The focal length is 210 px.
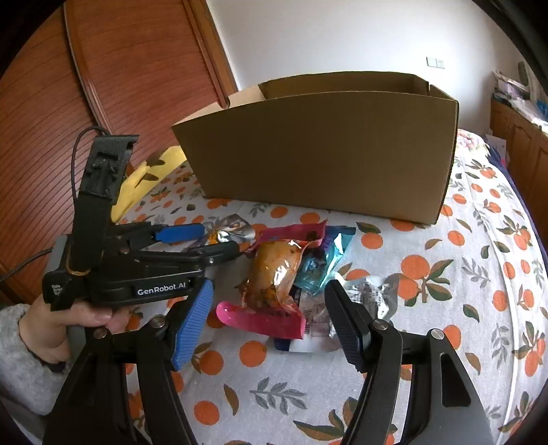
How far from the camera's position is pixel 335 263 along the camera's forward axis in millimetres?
157

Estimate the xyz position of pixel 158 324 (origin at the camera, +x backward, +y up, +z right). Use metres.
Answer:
(-0.071, -0.040, -0.045)

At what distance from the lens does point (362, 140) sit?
143 mm

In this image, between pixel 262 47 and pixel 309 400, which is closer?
pixel 309 400

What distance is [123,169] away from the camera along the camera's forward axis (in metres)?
0.10

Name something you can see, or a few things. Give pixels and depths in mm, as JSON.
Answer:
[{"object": "open cardboard box", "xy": [328, 154], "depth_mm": 167}, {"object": "teal pack", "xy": [322, 260], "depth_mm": 156}, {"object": "silver pack", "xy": [373, 294], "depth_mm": 121}, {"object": "wooden wardrobe", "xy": [120, 85], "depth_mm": 531}]

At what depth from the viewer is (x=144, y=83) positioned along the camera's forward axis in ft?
2.05

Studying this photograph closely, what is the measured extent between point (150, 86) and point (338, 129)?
92.3 centimetres

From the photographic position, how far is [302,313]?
0.14 m

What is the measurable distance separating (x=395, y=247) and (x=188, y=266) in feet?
0.56

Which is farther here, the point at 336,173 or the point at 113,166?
the point at 336,173

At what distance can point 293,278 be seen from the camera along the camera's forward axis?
14.9 centimetres

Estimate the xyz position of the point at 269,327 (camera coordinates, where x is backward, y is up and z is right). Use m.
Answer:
(-0.126, -0.065, 0.000)

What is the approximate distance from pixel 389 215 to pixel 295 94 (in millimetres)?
295

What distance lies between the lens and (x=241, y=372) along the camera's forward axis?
12.2 centimetres

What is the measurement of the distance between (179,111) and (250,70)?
4.390 ft

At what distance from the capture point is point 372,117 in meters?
0.12

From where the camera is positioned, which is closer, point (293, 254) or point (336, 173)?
point (293, 254)
